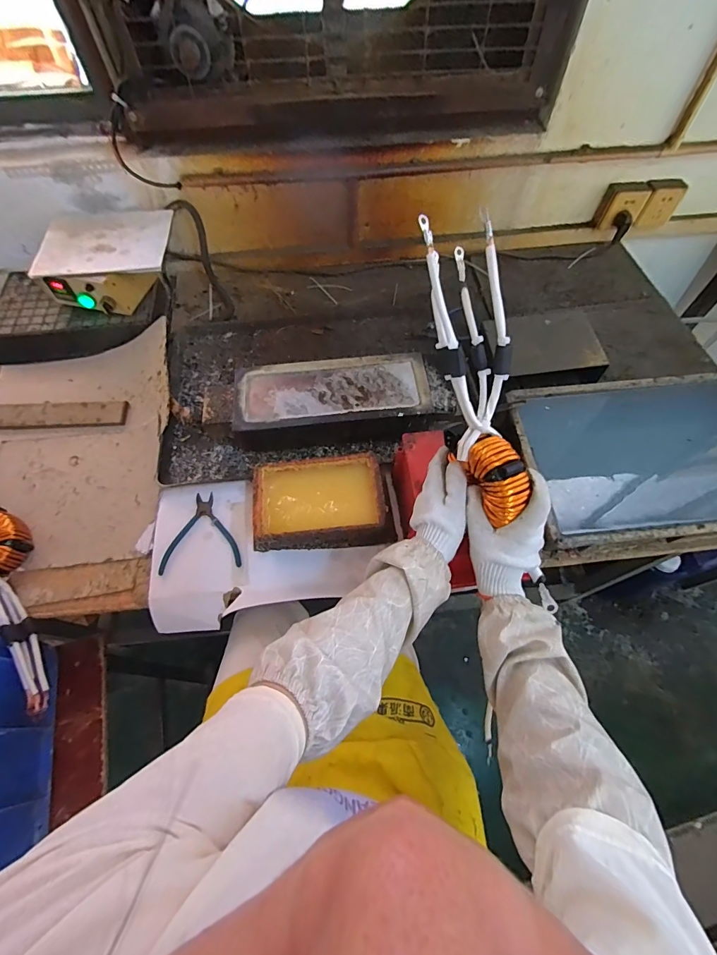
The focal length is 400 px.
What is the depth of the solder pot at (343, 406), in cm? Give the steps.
Opposite edges: (231, 418), (453, 399)
Real span across the line of sight ≈ 40.7 cm
Span in pixels = sqrt((453 - 231)^2 + (418 - 399)^2) = 223 px
Depth = focal length * real span / span in pixels = 400 * 40.7 / 223 = 73.0 cm
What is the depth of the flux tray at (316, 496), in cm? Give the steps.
Opposite edges: (251, 513), (388, 497)
Real span across the line of sight ≈ 22.4 cm
Span in pixels = sqrt((388 - 251)^2 + (513 - 497)^2) = 138 px
Depth = focal length * real span / span in pixels = 400 * 22.4 / 138 = 64.9 cm
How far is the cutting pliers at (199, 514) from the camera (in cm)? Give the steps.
Opposite edges: (159, 564), (242, 564)
Real span across the line of sight ≈ 13.8 cm
Span in pixels = 242 - 159 = 83 px
Depth = focal length * real span / span in pixels = 400 * 13.8 / 83 = 66.5 cm
